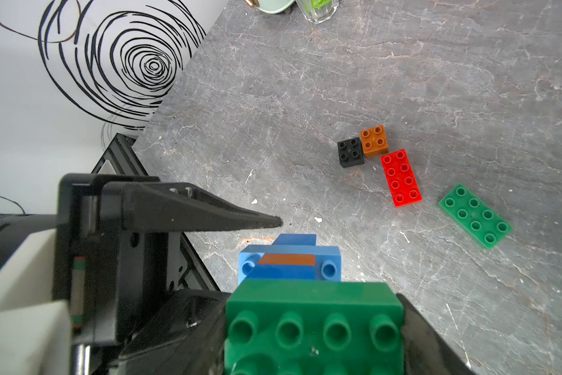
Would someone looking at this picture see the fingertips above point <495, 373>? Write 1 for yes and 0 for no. 1
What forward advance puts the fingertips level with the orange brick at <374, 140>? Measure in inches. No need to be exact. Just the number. 9
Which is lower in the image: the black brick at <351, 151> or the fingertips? the fingertips
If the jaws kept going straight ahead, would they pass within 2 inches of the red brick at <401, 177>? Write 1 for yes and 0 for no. 0
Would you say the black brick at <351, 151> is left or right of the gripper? right
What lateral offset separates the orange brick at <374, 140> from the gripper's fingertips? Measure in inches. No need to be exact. right by 3
